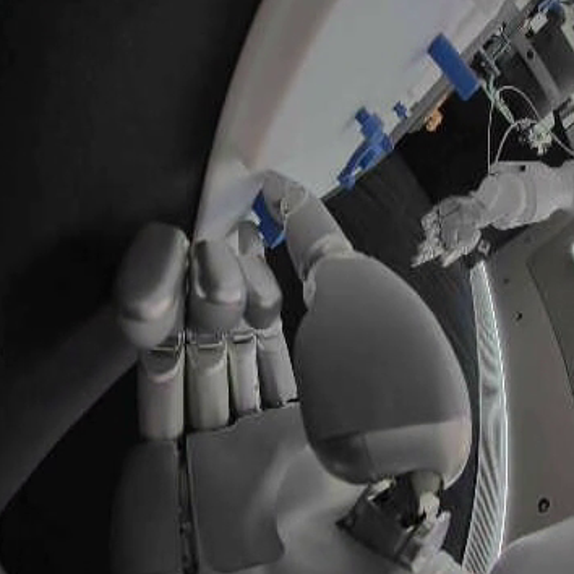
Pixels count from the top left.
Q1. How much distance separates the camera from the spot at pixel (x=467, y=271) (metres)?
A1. 2.466 m

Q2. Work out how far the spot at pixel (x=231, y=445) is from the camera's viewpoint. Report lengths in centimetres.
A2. 7.7 cm

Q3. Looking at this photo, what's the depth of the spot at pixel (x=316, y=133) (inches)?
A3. 3.4 in

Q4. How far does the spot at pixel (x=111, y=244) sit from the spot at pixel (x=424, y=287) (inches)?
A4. 74.0 in

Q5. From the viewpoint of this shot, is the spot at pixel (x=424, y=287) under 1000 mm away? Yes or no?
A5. No

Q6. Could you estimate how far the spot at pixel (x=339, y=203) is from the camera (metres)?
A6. 1.243 m

